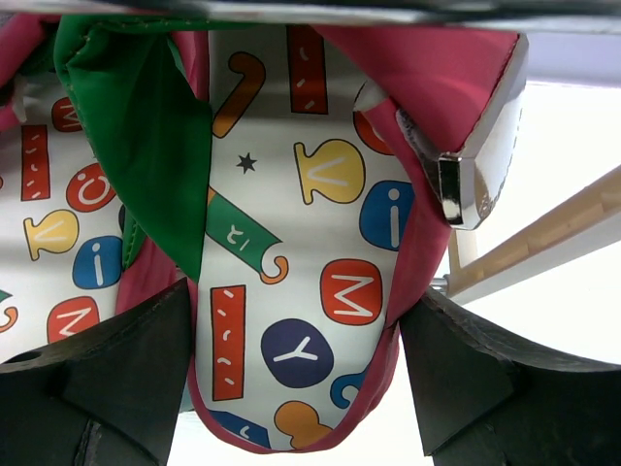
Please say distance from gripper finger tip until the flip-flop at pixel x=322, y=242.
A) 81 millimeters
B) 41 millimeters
B)
